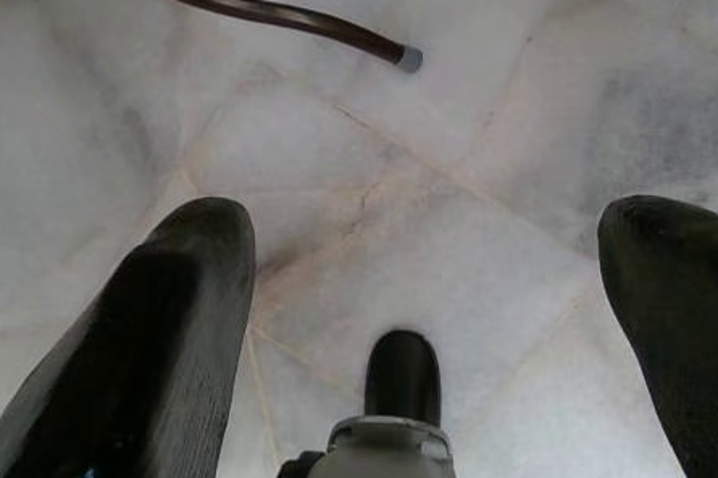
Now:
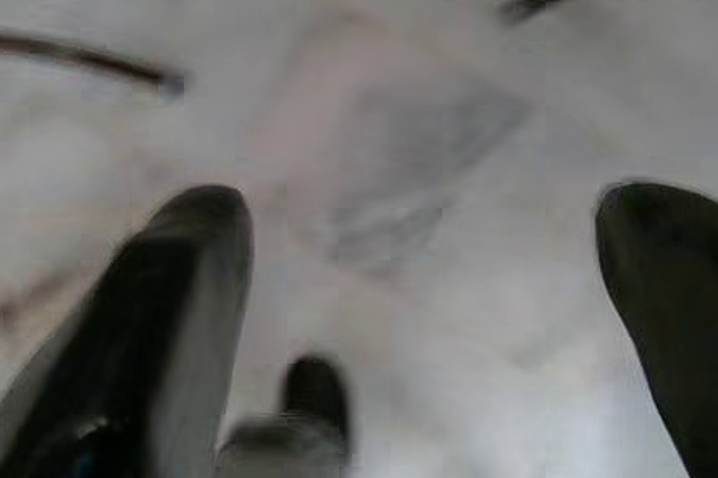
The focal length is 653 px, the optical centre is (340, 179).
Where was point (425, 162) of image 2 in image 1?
[688, 155]
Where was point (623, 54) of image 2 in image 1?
out of view
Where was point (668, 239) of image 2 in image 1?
on the gripper
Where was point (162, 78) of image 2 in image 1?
[400, 52]
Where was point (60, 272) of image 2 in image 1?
[289, 246]
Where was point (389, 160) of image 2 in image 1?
[647, 151]
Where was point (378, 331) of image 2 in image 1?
hidden
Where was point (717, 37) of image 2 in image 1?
out of view
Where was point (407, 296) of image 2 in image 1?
hidden
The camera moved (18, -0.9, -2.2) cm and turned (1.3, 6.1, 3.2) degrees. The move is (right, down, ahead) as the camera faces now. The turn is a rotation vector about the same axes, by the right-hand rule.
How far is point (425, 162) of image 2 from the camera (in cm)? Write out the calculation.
Match in image 1: (688, 155)
Lens distortion: small
Corrected for the turn = (688, 155) rotated by (-1.3, -6.1, -3.2) degrees = (602, 154)
Shift in x = 602 - 425 = 177 px
Pixels from centre = 602 - 340 = 262 px
Depth = (focal length * move right - pixels from centre * move ahead) / shift = (653 * 18 - 262 * (-2.2)) / 177 = (11754 - (-576.4)) / 177 = 12330.4 / 177 = 69.7 cm
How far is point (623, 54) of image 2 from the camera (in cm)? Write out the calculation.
Match in image 1: out of view, so can't triangulate
Depth ≈ 75.9 cm
